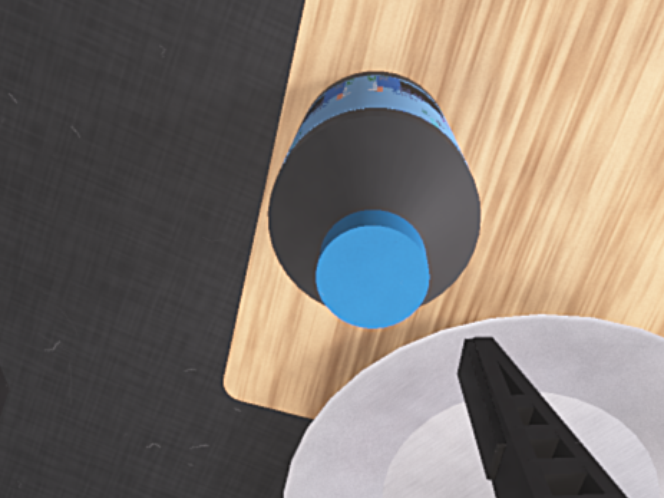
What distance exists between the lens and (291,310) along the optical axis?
0.360 meters

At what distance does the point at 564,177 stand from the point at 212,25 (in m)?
0.172

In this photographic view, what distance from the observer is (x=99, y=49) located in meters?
0.317

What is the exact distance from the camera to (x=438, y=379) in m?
0.356

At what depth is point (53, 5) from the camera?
1.019ft

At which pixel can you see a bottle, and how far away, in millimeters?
(375,201), 201 millimeters

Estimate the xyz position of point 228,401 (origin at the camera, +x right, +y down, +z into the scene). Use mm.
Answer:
(-57, 84, 383)

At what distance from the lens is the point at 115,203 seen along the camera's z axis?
34.4 cm

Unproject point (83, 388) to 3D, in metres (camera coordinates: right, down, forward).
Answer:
(-0.140, 0.078, 0.385)

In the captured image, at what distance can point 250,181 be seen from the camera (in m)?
0.336

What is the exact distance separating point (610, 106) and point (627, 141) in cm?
1.8

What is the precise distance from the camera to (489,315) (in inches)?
13.96

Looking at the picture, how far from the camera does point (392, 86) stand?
0.275 meters
